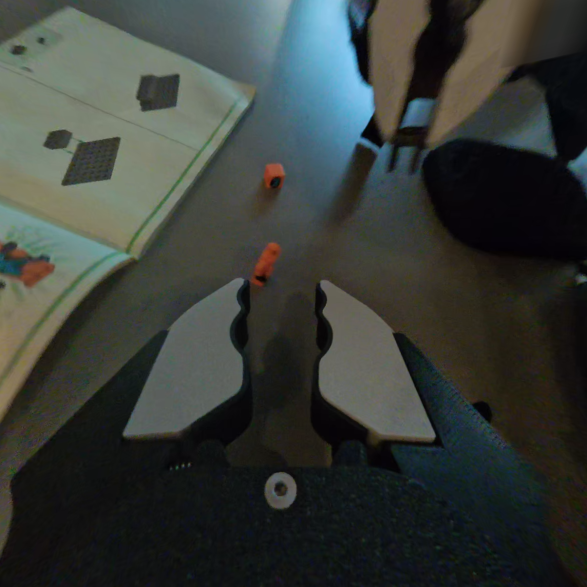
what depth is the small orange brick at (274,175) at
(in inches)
8.1in.
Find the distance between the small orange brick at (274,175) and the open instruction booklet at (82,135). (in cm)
Best guess: 13.5cm.
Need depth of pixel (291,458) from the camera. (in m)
0.142m, roughly.
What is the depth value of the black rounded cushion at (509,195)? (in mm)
About 256mm.
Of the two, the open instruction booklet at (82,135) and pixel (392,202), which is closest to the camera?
The open instruction booklet at (82,135) is closer to the camera.
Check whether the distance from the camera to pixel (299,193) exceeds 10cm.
Yep.
